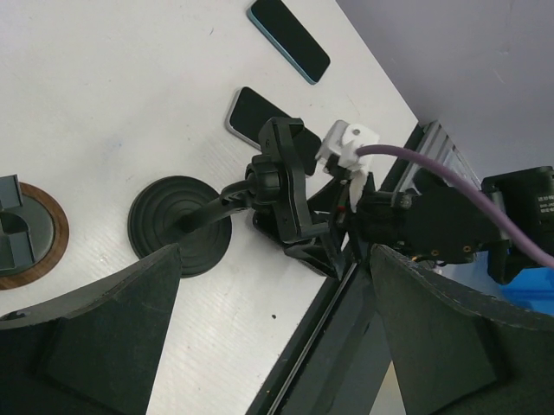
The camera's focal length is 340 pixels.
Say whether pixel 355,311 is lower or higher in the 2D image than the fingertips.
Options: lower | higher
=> lower
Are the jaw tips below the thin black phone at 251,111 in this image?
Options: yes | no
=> yes
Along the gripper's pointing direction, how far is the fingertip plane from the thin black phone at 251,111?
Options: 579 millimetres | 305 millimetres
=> 305 millimetres
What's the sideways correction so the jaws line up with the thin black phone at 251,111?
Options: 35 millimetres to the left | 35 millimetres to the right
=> 35 millimetres to the left
